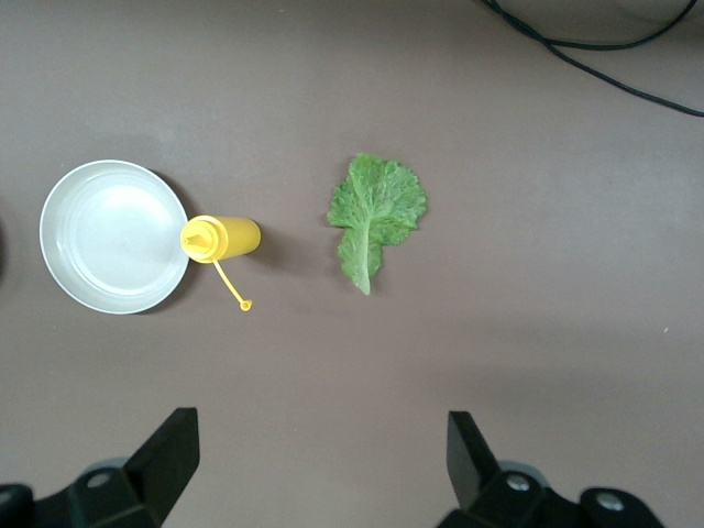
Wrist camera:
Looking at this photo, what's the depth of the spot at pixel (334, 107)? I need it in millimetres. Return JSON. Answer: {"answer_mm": 541}
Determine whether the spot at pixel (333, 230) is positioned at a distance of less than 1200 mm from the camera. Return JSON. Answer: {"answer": true}
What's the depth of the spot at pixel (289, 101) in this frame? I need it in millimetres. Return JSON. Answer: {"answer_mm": 542}
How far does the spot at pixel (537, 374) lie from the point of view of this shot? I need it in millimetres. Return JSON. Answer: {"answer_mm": 568}
